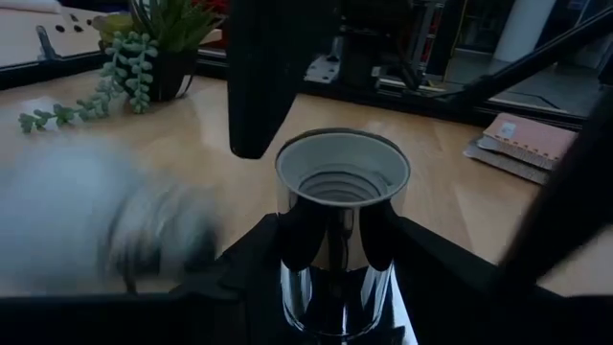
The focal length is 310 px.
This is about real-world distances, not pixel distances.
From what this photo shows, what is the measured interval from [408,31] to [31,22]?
0.795 metres

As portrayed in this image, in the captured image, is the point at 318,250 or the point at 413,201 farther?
the point at 413,201

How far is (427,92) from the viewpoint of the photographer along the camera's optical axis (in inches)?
16.54

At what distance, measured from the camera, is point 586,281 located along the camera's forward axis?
18.1cm

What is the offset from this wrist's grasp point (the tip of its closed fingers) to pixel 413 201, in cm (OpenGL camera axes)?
(6.9, -0.1, -12.5)

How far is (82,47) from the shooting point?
20.82 inches

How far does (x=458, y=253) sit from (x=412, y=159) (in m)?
0.235

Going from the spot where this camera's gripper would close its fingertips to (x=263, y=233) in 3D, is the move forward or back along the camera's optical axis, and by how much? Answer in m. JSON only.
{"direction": "back", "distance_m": 0.021}

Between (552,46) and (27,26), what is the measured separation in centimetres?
90.4

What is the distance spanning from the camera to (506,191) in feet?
0.869

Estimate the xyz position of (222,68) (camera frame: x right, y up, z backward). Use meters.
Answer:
(-0.126, 0.156, -0.451)

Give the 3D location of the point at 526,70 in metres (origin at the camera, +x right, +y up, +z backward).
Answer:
(0.258, 0.125, -0.364)

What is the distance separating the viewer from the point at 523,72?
14.42 inches

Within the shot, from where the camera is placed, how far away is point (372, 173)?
95mm

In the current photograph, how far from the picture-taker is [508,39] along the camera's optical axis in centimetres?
341.7

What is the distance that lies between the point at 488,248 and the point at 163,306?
211mm

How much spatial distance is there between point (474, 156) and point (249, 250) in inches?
11.74

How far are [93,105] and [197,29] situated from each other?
129 millimetres

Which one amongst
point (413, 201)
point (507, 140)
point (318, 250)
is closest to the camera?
point (318, 250)

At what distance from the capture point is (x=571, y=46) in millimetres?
341

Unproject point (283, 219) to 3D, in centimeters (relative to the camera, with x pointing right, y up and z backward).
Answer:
(-0.7, -1.3, -9.3)

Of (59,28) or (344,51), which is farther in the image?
(59,28)

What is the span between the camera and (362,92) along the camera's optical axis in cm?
41.9

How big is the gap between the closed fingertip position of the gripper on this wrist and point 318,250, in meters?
0.022

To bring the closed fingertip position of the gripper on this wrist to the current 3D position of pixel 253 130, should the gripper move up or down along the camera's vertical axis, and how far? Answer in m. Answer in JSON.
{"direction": "up", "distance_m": 0.032}

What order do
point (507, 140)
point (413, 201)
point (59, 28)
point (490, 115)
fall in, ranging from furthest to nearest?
point (59, 28), point (490, 115), point (507, 140), point (413, 201)

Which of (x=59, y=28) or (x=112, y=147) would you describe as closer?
(x=112, y=147)
